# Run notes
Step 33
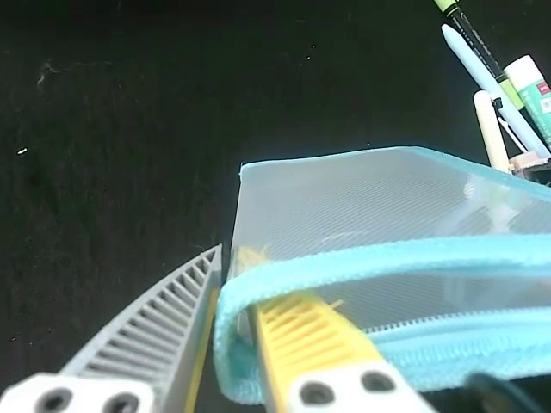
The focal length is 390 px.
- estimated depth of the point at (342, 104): 36 cm
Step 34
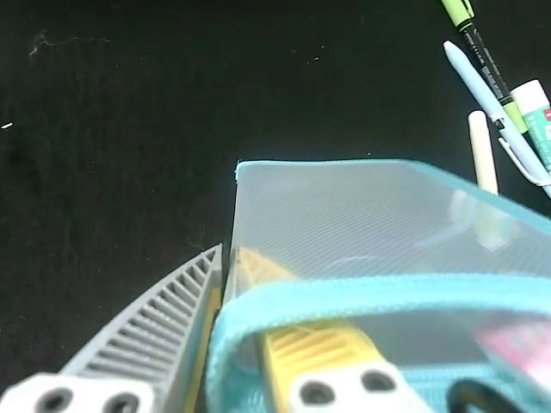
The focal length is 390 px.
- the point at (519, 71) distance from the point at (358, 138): 15 cm
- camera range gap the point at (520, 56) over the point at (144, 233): 4 cm
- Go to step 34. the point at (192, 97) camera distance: 31 cm
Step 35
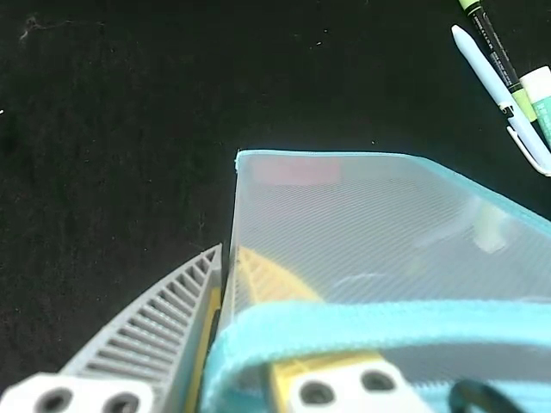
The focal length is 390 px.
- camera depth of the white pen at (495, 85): 33 cm
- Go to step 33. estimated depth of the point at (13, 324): 30 cm
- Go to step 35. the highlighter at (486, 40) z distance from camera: 34 cm
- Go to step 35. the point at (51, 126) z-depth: 34 cm
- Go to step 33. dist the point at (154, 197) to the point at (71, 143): 8 cm
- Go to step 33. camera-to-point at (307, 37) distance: 37 cm
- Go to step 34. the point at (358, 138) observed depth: 32 cm
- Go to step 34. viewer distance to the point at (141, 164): 29 cm
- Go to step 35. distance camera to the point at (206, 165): 34 cm
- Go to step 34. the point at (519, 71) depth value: 33 cm
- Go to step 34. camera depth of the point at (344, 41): 33 cm
